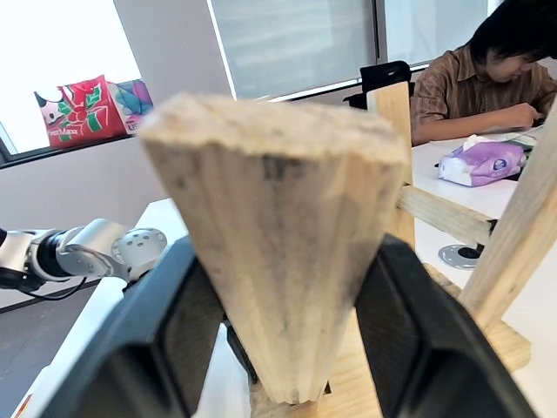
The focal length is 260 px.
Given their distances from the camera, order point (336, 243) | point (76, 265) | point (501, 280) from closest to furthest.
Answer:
point (336, 243)
point (501, 280)
point (76, 265)

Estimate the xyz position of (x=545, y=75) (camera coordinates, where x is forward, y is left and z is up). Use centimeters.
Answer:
(95.2, -97.8, 54.5)

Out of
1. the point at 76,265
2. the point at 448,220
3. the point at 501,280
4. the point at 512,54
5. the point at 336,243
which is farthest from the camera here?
the point at 512,54

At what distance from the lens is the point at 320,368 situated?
0.117 metres

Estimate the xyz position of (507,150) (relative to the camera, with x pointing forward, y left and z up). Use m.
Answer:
(0.537, -0.460, 0.147)

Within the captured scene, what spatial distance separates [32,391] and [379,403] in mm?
434

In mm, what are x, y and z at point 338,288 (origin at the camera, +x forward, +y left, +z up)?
(72, -16, -18)

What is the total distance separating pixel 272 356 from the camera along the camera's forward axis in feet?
0.334

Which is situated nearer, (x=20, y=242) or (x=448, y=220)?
(x=448, y=220)

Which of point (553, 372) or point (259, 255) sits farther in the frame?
point (553, 372)

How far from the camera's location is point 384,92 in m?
0.248

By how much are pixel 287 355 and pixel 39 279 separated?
0.392m

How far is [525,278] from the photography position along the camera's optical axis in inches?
6.28

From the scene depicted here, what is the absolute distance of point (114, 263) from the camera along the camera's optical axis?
0.309 meters

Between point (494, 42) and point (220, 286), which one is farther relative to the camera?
point (494, 42)

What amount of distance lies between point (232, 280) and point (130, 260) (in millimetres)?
289

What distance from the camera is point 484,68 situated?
0.894m

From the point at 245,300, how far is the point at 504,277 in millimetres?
163

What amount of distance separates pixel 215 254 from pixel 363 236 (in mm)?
35

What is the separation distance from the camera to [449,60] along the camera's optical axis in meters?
0.945

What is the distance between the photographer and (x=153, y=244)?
31.9 cm

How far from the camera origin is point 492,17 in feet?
2.738

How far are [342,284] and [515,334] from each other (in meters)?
0.260
